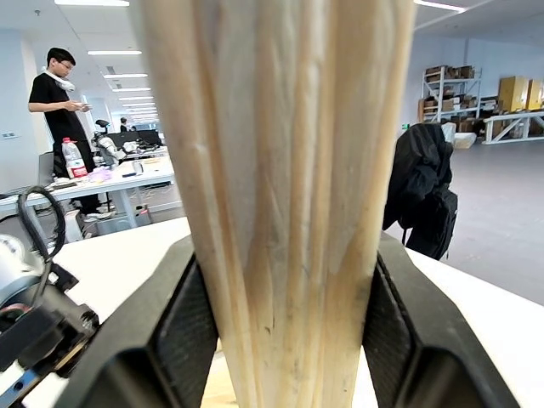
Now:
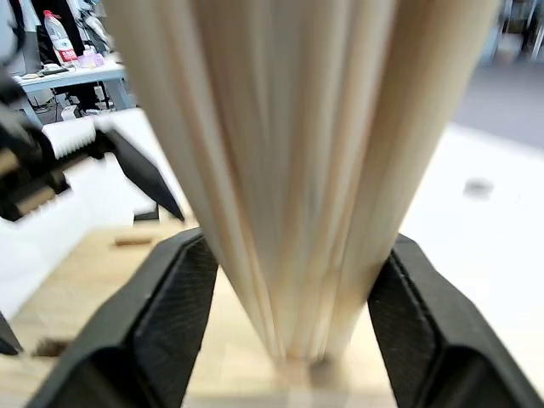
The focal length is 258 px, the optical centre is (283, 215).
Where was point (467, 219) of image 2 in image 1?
hidden
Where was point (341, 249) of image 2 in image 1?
moved
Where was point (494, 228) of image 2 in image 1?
hidden
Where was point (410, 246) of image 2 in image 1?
on the gripper
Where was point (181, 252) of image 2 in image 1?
on the gripper
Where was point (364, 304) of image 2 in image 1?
on the gripper
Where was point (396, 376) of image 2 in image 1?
on the gripper
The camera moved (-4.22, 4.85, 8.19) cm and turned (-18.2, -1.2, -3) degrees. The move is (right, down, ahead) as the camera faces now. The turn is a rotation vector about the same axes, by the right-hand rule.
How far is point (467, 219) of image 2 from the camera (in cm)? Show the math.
In image 1: hidden, so can't triangulate
Depth by eye ≈ 23.7 cm
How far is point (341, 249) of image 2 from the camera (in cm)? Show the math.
In image 1: it moved, so can't triangulate
Depth by eye ≈ 6.2 cm
